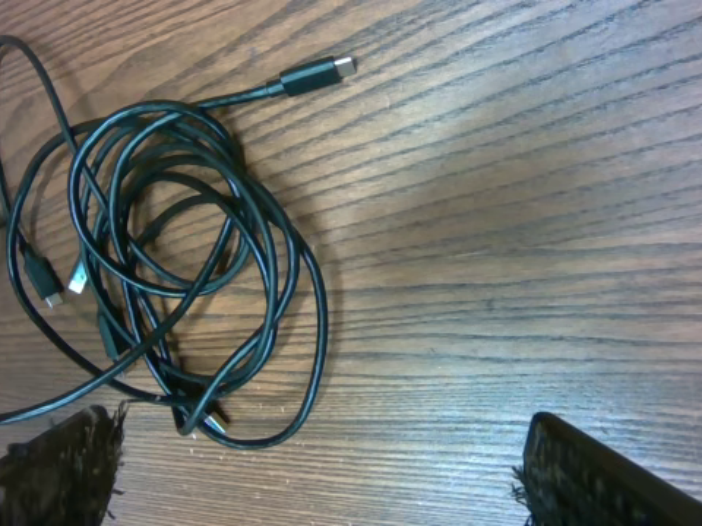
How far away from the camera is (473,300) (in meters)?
0.20

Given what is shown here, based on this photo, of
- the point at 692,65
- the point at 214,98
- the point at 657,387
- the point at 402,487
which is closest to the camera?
the point at 692,65

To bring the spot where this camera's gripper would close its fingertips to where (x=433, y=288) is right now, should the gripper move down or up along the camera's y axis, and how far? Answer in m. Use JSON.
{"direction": "up", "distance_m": 0.024}

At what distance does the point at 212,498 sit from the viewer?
0.903ft

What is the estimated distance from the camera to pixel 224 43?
205mm

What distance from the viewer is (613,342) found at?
7.24 inches

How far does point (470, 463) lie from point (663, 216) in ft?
0.42

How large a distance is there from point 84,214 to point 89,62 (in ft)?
0.25

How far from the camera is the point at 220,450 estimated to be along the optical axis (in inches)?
10.40

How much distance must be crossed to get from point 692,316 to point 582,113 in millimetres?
82

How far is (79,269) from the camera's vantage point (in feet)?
0.84

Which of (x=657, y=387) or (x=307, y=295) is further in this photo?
(x=307, y=295)

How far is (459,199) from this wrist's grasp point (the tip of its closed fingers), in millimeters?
121

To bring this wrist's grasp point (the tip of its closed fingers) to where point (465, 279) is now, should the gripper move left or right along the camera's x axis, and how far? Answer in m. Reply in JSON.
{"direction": "right", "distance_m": 0.051}

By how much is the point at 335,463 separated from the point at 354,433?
0.89 inches

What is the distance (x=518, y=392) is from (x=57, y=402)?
208 millimetres

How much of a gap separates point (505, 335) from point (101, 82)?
22.6 cm

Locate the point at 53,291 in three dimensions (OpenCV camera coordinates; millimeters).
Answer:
(-177, 17, 272)

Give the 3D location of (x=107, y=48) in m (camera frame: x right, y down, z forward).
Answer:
(-0.120, -0.105, 0.225)

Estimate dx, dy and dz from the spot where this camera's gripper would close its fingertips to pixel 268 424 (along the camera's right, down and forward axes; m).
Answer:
(-0.039, 0.051, 0.153)

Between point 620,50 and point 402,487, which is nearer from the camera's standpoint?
point 620,50

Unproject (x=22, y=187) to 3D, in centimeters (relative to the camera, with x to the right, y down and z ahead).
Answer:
(-18.4, -4.2, 25.5)

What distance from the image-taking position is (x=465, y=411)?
210 mm

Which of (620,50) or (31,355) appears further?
(31,355)

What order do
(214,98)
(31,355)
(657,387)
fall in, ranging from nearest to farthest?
1. (657,387)
2. (214,98)
3. (31,355)

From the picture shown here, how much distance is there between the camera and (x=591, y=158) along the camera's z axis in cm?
17.1

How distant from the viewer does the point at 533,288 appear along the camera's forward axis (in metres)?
0.19
